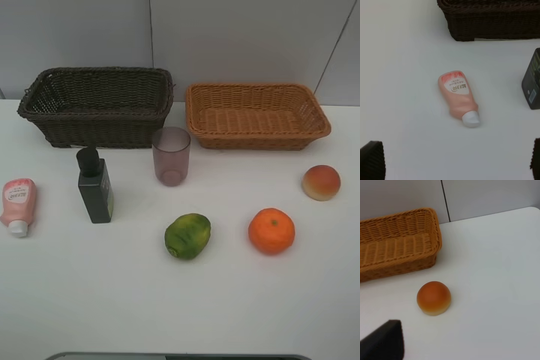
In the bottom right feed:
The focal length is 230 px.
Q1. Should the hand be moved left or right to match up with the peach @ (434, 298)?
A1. The peach @ (434, 298)? left.

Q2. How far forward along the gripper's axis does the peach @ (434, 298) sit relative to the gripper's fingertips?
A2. About 286 mm.

